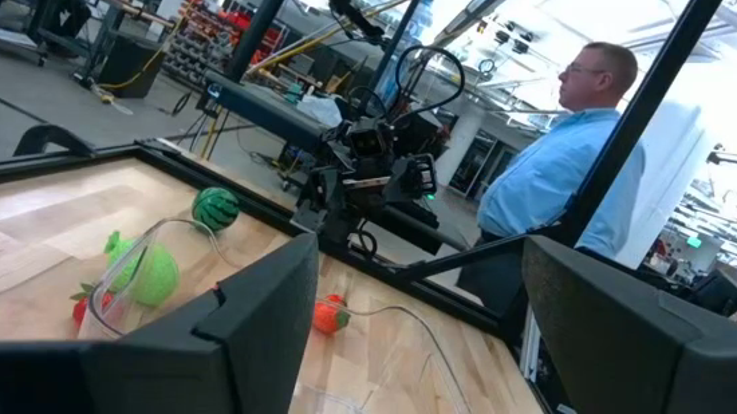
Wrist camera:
Straight-line range from the fingertips to the strawberry seen at <330, 318>: 13.3 in.
